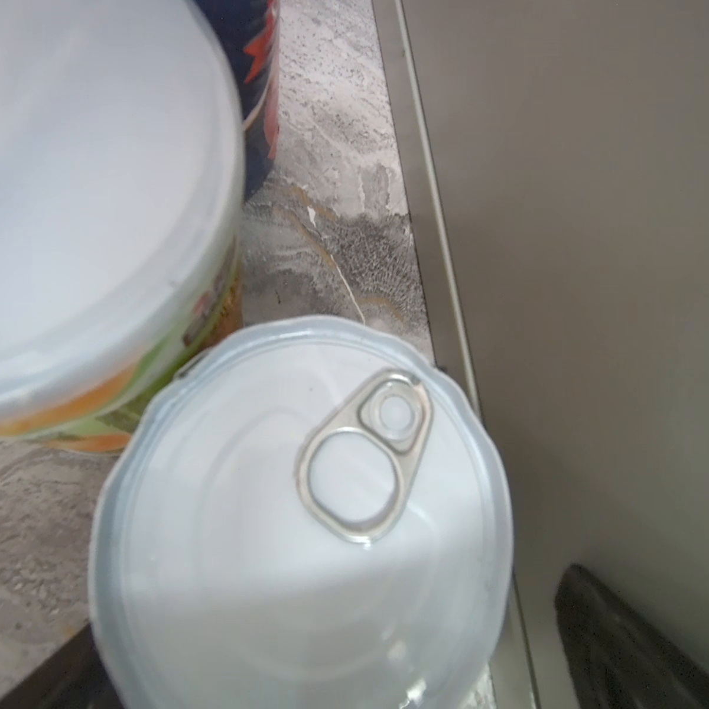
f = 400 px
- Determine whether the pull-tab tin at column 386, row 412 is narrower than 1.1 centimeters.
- no
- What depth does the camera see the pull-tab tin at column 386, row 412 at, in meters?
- around 0.080 meters
